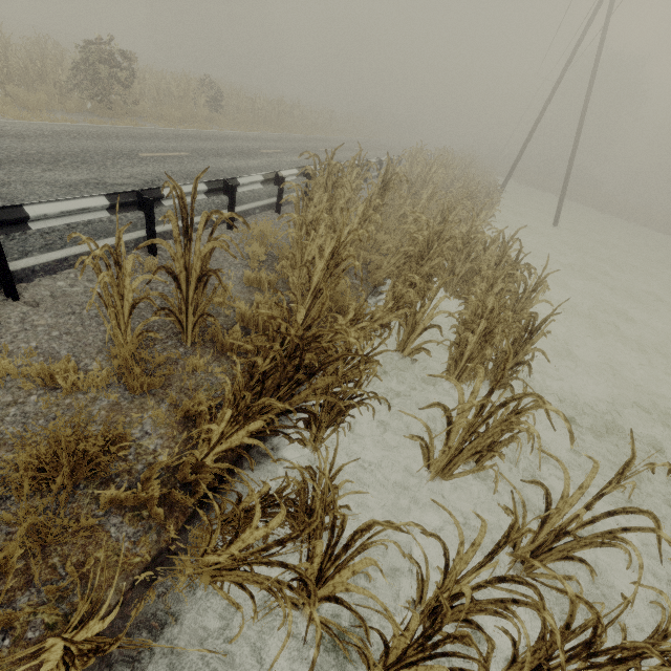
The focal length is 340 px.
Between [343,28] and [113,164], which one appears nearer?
[113,164]

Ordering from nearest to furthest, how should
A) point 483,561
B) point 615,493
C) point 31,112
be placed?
point 483,561
point 615,493
point 31,112

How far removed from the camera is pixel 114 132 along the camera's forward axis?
1060 centimetres

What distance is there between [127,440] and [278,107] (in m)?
27.4

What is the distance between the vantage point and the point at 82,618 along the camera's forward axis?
82.7 inches

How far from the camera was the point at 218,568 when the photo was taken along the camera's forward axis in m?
2.33

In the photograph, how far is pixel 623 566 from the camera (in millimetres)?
3717

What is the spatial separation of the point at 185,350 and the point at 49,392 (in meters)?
1.27

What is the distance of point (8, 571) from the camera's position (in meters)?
1.98

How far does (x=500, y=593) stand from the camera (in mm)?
3154

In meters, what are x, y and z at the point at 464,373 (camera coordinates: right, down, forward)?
(1.91, 0.56, 4.95)

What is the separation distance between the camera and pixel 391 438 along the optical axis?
14.1ft

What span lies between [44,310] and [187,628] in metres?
3.67

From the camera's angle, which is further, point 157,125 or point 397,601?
point 157,125

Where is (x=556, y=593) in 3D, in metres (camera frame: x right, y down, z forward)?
(2.16, 2.53, 3.29)

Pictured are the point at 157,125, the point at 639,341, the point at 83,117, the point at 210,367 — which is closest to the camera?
the point at 210,367

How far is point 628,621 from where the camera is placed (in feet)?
10.7

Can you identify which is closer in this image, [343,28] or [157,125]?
[157,125]

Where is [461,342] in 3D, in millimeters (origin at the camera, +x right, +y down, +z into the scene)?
(1920, 104, 5098)
